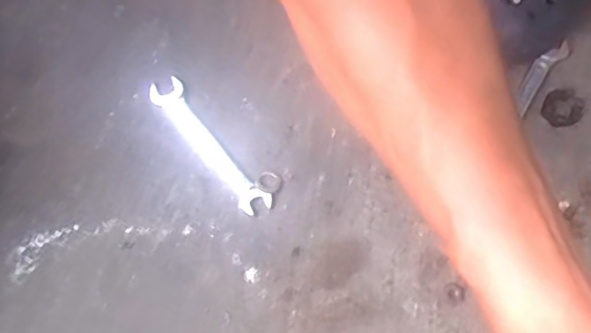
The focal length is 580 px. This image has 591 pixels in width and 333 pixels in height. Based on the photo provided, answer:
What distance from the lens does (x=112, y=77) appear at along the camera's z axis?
51.6 centimetres

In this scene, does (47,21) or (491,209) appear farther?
(47,21)

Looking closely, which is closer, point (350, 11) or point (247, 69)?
point (350, 11)

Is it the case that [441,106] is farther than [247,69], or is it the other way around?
[247,69]

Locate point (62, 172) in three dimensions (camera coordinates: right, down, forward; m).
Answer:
(-0.199, 0.005, 0.491)

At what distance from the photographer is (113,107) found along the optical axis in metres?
0.51

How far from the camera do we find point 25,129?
499mm

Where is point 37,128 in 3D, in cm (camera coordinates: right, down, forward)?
(-22.5, -3.3, 50.1)

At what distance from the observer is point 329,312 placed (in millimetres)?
473

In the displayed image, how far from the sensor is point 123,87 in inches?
20.12

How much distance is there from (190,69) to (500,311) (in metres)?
0.37

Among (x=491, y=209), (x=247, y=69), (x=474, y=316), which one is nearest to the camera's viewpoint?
(x=491, y=209)

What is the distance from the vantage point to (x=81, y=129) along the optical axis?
19.85 inches

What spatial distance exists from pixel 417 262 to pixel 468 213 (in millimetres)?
264

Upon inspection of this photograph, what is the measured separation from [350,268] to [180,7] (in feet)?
0.92

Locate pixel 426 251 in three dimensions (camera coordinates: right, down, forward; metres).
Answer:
(0.109, 0.070, 0.482)

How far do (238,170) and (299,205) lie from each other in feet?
0.20

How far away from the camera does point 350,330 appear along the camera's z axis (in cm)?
47.0

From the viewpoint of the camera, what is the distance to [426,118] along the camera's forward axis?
23.0 cm

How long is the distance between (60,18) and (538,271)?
1.503 feet

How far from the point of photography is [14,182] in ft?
1.60

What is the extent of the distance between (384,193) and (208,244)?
0.507 feet

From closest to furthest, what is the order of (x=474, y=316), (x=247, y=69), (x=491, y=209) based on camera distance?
(x=491, y=209) < (x=474, y=316) < (x=247, y=69)
